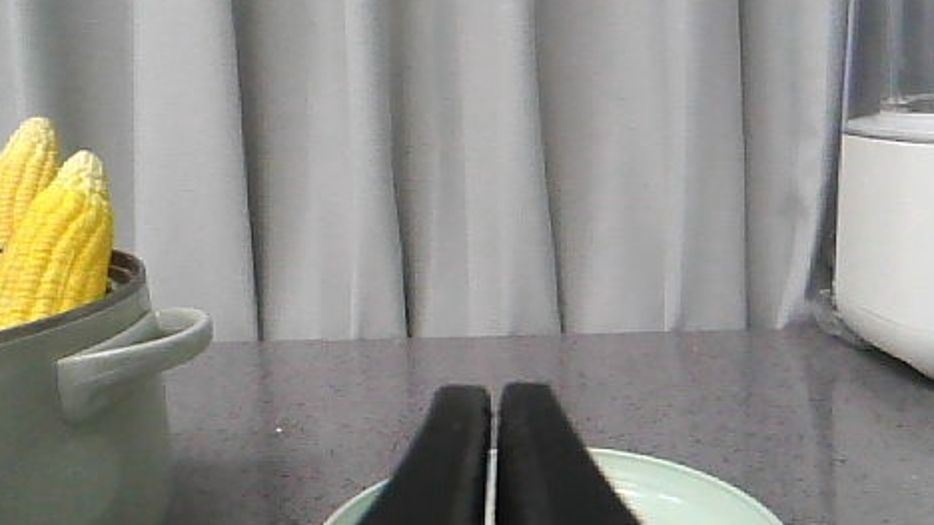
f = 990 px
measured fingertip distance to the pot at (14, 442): 0.286 m.
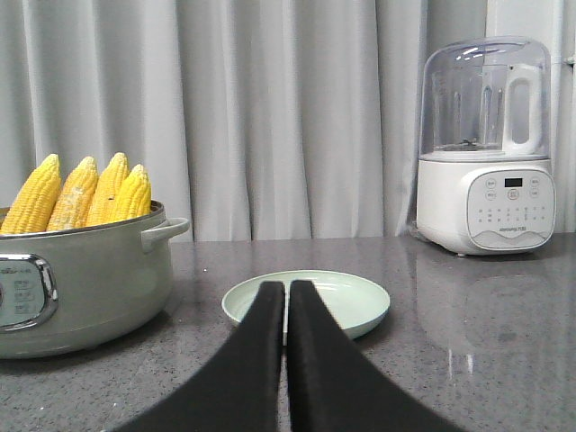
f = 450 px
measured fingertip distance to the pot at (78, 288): 0.379 m.
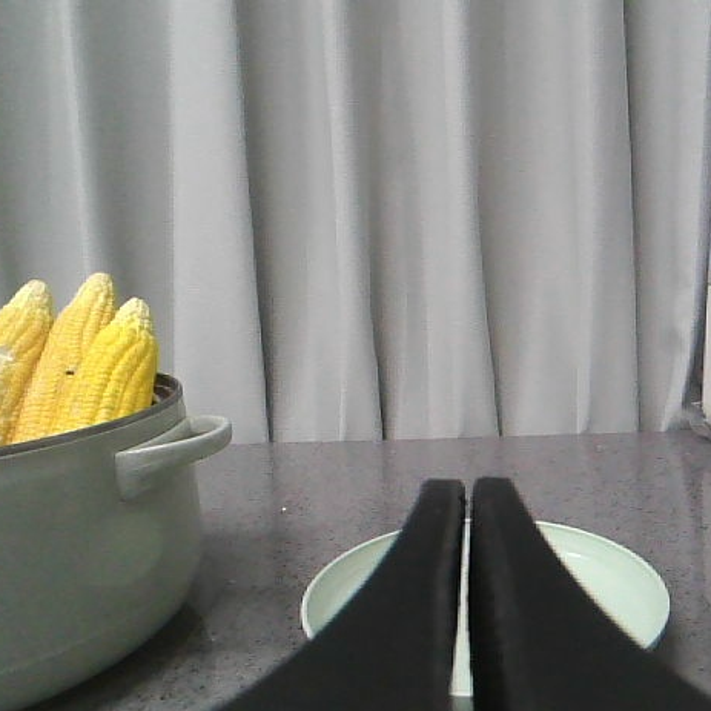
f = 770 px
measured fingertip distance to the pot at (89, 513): 0.303 m.
